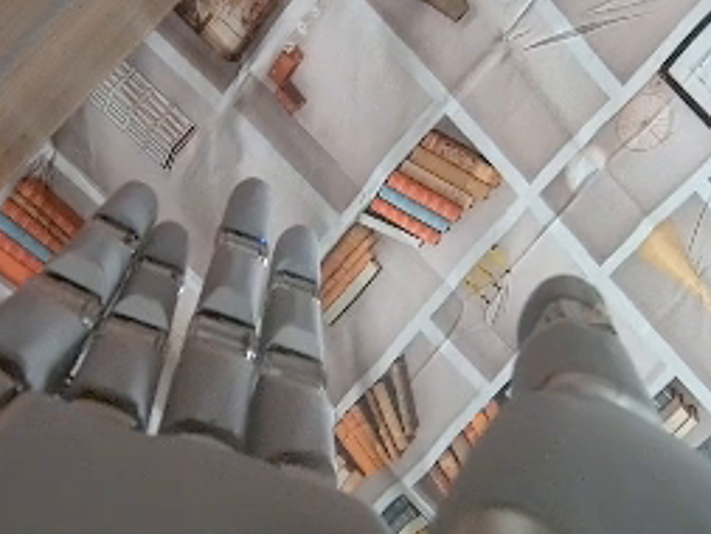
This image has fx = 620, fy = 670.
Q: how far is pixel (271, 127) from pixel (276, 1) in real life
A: 13.3 centimeters
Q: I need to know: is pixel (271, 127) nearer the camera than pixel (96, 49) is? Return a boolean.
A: false
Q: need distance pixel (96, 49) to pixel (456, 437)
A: 63.3 centimeters
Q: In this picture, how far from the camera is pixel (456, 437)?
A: 87.1 centimeters
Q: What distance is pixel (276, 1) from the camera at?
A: 73.1 centimeters
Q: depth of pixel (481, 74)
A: 77.8 centimeters
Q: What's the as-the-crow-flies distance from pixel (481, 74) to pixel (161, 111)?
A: 38.7 centimeters
